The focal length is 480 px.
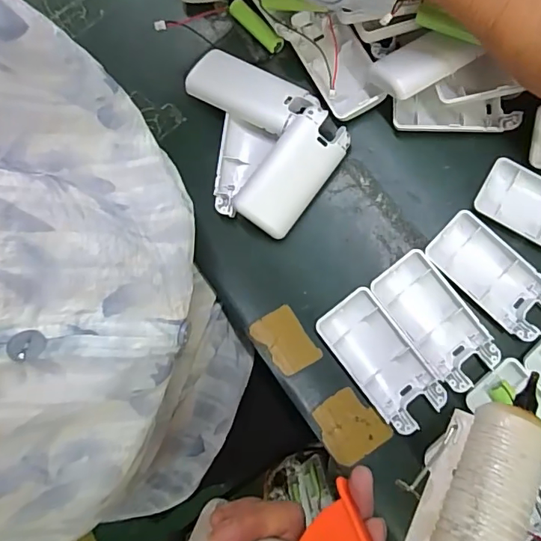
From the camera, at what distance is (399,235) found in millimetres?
338

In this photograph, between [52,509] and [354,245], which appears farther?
[354,245]

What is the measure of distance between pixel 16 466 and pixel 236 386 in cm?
20.8

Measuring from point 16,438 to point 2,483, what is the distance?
0.66 inches

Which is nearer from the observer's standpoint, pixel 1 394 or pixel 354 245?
pixel 1 394

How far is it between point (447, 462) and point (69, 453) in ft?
0.586

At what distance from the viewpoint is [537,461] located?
21.7 centimetres

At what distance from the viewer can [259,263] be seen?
35.8 centimetres

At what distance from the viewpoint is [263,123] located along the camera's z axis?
1.139 feet

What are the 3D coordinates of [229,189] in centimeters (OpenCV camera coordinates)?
(-2.7, -6.1, 36.1)

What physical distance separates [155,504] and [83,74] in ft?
1.139

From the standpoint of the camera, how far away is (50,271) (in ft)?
0.705

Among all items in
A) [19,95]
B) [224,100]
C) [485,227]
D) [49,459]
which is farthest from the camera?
[224,100]

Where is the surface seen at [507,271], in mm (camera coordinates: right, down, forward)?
(168, 1, 315)

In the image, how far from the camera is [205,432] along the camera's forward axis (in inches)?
16.26

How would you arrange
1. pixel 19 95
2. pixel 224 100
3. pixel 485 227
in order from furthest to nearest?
1. pixel 224 100
2. pixel 485 227
3. pixel 19 95

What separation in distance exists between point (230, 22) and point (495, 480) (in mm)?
366

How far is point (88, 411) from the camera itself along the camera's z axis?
9.52 inches

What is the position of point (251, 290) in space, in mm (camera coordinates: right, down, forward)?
(-10, 13, 356)

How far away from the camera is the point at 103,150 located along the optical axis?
254mm

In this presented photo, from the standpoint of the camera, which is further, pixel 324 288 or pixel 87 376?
pixel 324 288

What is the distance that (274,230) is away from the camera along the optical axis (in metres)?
0.346

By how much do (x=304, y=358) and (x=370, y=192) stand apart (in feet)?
0.425
